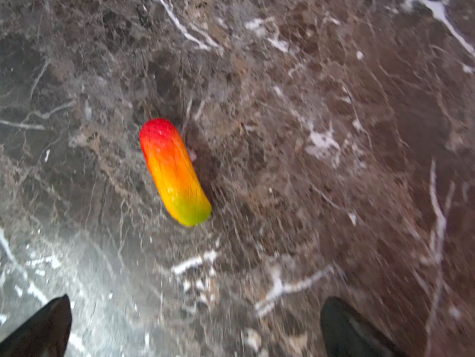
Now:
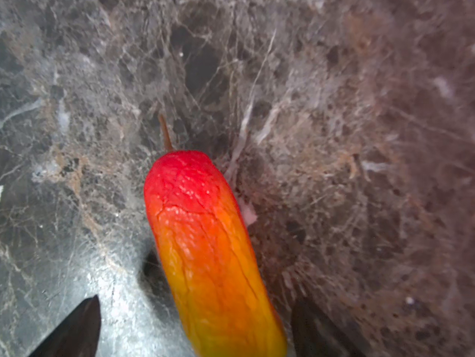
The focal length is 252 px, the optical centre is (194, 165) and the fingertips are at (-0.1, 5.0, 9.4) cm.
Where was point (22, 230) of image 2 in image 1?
[62, 175]
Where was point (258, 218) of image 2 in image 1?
[197, 157]
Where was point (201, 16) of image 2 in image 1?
[163, 57]
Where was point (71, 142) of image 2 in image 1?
[93, 123]
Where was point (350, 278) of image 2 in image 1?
[243, 182]
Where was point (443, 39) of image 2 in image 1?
[276, 69]
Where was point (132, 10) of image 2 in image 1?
[127, 53]
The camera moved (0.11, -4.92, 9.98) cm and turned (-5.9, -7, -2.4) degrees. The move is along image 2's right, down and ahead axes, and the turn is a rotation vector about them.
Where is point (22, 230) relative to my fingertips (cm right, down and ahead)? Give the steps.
Match in image 1: (62, 175)
Lens distortion: small
Corrected for the turn = (62, 175) rotated by (5.9, 7, 2.4) degrees = (99, 145)
Shift in y = 145 - 230 = -85 px
Pixels from centre = 145 - 165 = -20 px
Depth = (focal length * move down - pixels from centre * move ahead) / shift = (252 * (-4.92) - (-20) * 9.98) / (-85) = (-1239.84 - (-199.6)) / (-85) = -1040.24 / (-85) = 12.2 cm
Right of the camera: about -8.3 cm
Down from the camera: about 2.9 cm
From the fingertips = (right, down, depth) - fingertips = (-8.3, 2.9, 12.2) - (-0.1, 5.0, 9.4) = (-8.2, -2.1, 2.8) cm
Between the fingers? no
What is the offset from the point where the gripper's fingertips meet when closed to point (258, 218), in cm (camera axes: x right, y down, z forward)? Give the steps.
Match in image 1: (197, 157)
Lens distortion: small
Corrected for the turn = (197, 157) rotated by (5.9, 7, 2.4) degrees = (229, 131)
Shift in y = 131 - 218 = -87 px
Pixels from centre = 131 - 165 = -34 px
Depth = (focal length * move down - pixels from centre * move ahead) / shift = (252 * (-4.92) - (-34) * 9.98) / (-87) = (-1239.84 - (-339.32)) / (-87) = -900.52 / (-87) = 10.4 cm
Right of the camera = (x - centre x) * depth / focal length = (258 - 194) * 10.4 / 252 = 2.6 cm
Down from the camera = (y - centre y) * depth / focal length = (218 - 165) * 10.4 / 252 = 2.2 cm
From the fingertips = (right, down, depth) - fingertips = (2.6, 2.2, 10.4) - (-0.1, 5.0, 9.4) = (2.7, -2.8, 1.0) cm
Between the fingers? no
